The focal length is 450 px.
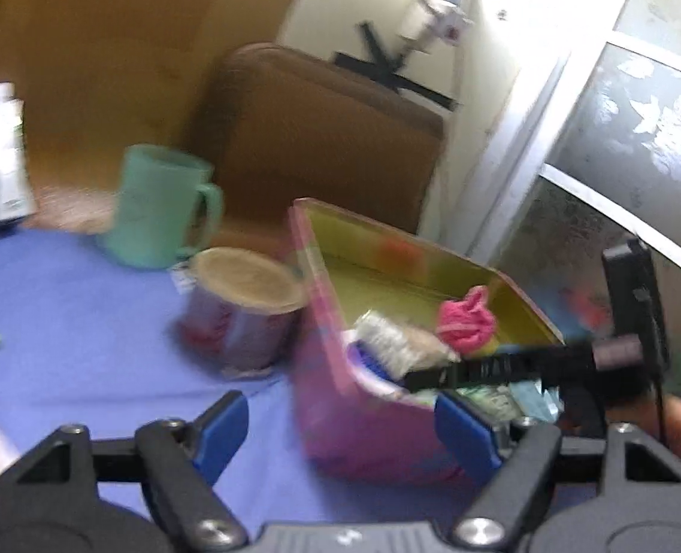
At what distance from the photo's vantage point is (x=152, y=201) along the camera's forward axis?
14.11 inches

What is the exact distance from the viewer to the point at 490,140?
68.9 centimetres

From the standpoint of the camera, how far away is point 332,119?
49.8 cm

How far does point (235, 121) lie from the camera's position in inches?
17.36

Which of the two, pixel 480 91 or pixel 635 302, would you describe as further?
pixel 480 91

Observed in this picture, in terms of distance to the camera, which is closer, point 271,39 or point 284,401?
point 284,401

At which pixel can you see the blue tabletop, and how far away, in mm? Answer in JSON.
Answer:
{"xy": [68, 314], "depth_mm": 266}

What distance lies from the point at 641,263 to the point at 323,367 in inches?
8.12

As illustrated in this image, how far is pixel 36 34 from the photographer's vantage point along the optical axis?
0.30m

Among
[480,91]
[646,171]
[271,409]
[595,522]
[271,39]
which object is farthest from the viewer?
[480,91]

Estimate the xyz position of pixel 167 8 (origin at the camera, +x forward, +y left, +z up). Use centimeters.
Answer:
(35.6, 17.1, 26.6)

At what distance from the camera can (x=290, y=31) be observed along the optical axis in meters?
0.44

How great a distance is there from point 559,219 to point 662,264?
186 mm

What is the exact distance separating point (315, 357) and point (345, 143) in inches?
12.92

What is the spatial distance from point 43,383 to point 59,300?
87 millimetres

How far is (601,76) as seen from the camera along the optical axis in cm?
58.1

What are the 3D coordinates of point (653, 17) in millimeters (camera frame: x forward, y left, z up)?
(495, -507, 430)

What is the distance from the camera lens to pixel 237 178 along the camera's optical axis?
0.47m
